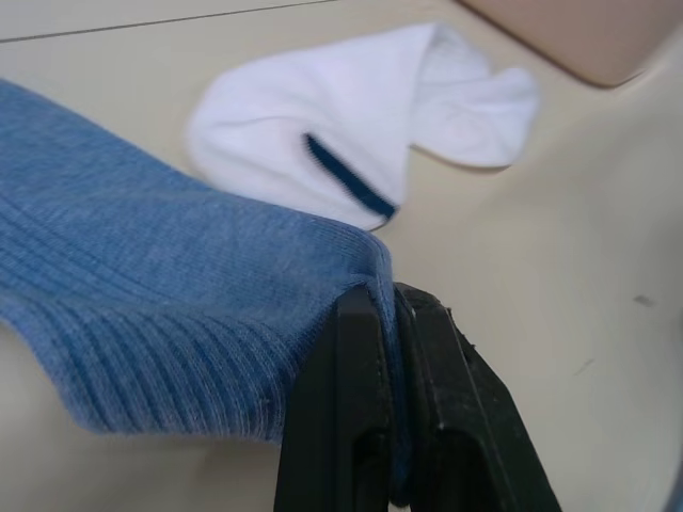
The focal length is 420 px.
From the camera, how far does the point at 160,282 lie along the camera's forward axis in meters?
0.100

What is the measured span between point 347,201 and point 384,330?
8.0cm

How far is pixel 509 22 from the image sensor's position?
27.8 centimetres

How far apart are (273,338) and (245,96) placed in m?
0.114

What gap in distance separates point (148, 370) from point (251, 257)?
42 millimetres

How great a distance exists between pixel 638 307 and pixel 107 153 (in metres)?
0.194

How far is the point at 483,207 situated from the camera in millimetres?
177

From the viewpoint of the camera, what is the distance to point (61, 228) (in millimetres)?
100

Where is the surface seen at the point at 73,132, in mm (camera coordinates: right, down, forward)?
(-80, -37, 124)

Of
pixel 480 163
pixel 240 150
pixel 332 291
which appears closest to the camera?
pixel 332 291

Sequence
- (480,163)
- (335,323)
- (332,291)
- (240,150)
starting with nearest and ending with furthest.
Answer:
(335,323) < (332,291) < (240,150) < (480,163)

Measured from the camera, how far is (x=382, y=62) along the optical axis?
0.669 feet

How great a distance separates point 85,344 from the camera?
3.02 inches

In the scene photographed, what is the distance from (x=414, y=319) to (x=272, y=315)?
3.7 cm

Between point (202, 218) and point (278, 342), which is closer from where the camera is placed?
point (278, 342)

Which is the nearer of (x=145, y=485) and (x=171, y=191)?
(x=145, y=485)

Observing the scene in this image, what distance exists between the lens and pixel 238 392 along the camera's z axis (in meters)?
0.078

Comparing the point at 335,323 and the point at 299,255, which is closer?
the point at 335,323

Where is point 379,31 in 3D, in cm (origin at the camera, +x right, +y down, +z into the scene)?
(2.4, -13.8, 25.7)

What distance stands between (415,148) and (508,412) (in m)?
0.148

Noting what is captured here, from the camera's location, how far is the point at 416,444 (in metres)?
0.060

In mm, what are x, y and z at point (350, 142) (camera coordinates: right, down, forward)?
(4, -45, 167)

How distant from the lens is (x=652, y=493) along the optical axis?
0.115m
